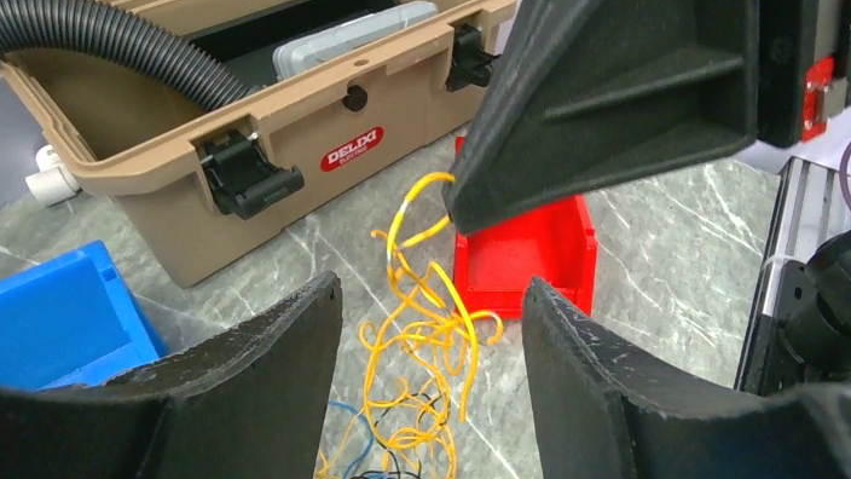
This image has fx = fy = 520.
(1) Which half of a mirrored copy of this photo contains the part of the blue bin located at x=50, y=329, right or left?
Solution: Right
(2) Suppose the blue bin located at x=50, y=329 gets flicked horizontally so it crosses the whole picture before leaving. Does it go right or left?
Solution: Right
